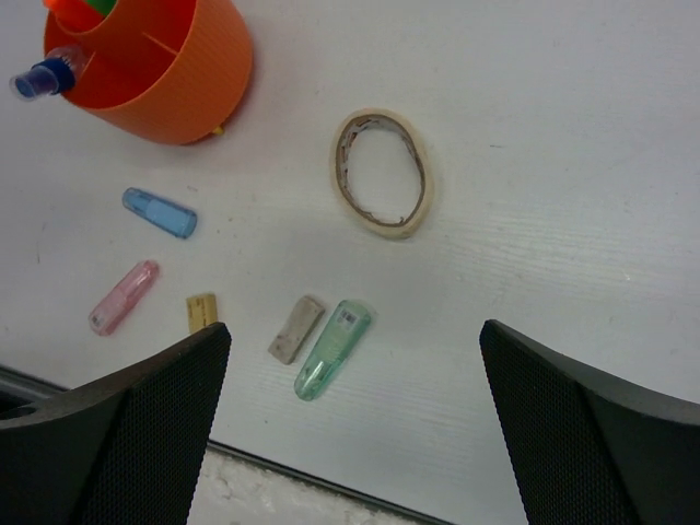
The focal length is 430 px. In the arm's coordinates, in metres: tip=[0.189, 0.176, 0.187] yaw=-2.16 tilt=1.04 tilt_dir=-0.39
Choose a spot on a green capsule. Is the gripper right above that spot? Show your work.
Green capsule: at (334, 349)
Where the gripper would land: (435, 323)
Gap right in the image ≈ -0.075 m
Gap up in the image ≈ -0.020 m
Image right, in the arm's axes = (cos(yaw), sin(yaw)) = (cos(-2.16), sin(-2.16)) = (-0.556, -0.831)
Image up, in the arm's axes = (-sin(yaw), cos(yaw)) = (0.831, -0.556)
Move = gap right · image right + gap up · image up = -0.075 · (-0.556, -0.831) + (-0.020) · (0.831, -0.556) = (0.025, 0.073) m
Target = tip + move = (0.189, 0.176) + (0.025, 0.073) = (0.214, 0.249) m
Length of the move = √(0.025² + 0.073²) = 0.077 m
Lined up (within 0.02 m)? 0.077 ≥ 0.02, so no
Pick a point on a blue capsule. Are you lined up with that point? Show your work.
Blue capsule: at (159, 213)
Where the gripper would land: (435, 323)
Gap right in the image ≈ -0.242 m
Gap up in the image ≈ 0.097 m
Image right, in the arm's axes = (cos(yaw), sin(yaw)) = (cos(-2.16), sin(-2.16)) = (-0.556, -0.831)
Image up, in the arm's axes = (-sin(yaw), cos(yaw)) = (0.831, -0.556)
Move = gap right · image right + gap up · image up = -0.242 · (-0.556, -0.831) + 0.097 · (0.831, -0.556) = (0.215, 0.147) m
Target = tip + move = (0.189, 0.176) + (0.215, 0.147) = (0.404, 0.323) m
Length of the move = √(0.215² + 0.147²) = 0.260 m
Lined up (within 0.02 m)? 0.260 ≥ 0.02, so no
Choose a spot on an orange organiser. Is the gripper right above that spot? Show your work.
Orange organiser: at (165, 83)
Where the gripper would land: (435, 323)
Gap right in the image ≈ -0.173 m
Gap up in the image ≈ 0.168 m
Image right, in the arm's axes = (cos(yaw), sin(yaw)) = (cos(-2.16), sin(-2.16)) = (-0.556, -0.831)
Image up, in the arm's axes = (-sin(yaw), cos(yaw)) = (0.831, -0.556)
Move = gap right · image right + gap up · image up = -0.173 · (-0.556, -0.831) + 0.168 · (0.831, -0.556) = (0.236, 0.050) m
Target = tip + move = (0.189, 0.176) + (0.236, 0.050) = (0.425, 0.226) m
Length of the move = √(0.236² + 0.050²) = 0.241 m
Lined up (within 0.02 m)? 0.241 ≥ 0.02, so no
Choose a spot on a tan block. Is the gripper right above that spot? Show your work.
Tan block: at (201, 311)
Where the gripper would land: (435, 323)
Gap right in the image ≈ -0.194 m
Gap up in the image ≈ 0.010 m
Image right, in the arm's axes = (cos(yaw), sin(yaw)) = (cos(-2.16), sin(-2.16)) = (-0.556, -0.831)
Image up, in the arm's axes = (-sin(yaw), cos(yaw)) = (0.831, -0.556)
Move = gap right · image right + gap up · image up = -0.194 · (-0.556, -0.831) + 0.010 · (0.831, -0.556) = (0.116, 0.156) m
Target = tip + move = (0.189, 0.176) + (0.116, 0.156) = (0.305, 0.332) m
Length of the move = √(0.116² + 0.156²) = 0.194 m
Lined up (within 0.02 m)? 0.194 ≥ 0.02, so no
